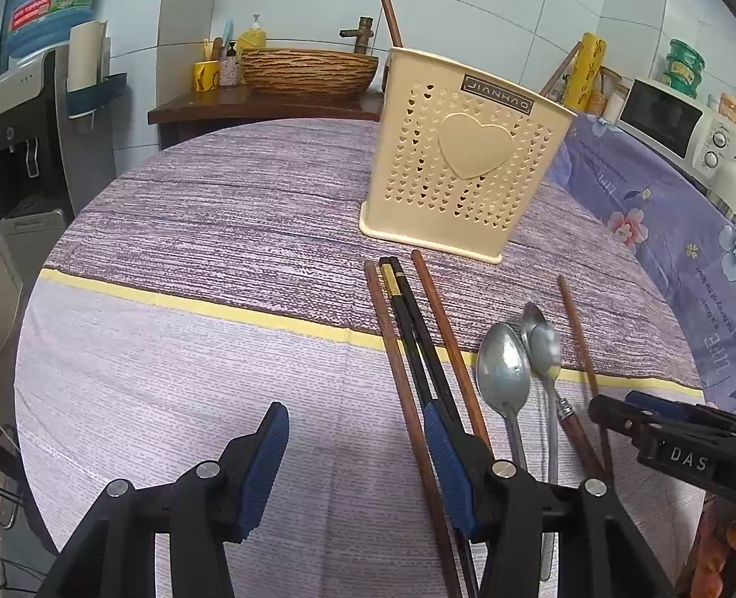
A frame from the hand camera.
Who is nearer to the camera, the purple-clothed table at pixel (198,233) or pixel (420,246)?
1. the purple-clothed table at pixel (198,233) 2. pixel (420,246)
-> 1
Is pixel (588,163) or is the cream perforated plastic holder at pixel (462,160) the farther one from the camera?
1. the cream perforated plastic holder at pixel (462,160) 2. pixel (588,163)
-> 2
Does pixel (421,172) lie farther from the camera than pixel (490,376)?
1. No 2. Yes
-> 2
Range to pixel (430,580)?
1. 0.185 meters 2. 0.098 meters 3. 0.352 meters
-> 2
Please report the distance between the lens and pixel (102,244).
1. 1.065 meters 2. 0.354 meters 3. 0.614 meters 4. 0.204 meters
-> 4
